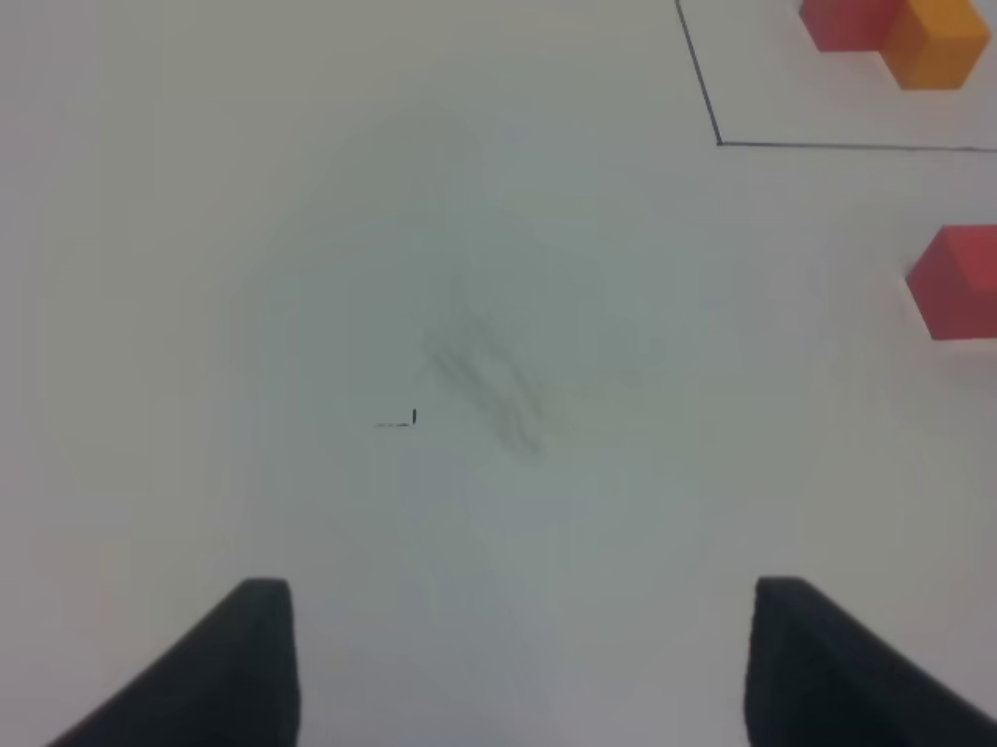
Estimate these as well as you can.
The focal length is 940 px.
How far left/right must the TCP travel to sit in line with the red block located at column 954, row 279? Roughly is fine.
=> 22 cm right
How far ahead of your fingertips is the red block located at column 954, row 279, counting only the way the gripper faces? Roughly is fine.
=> 34 cm
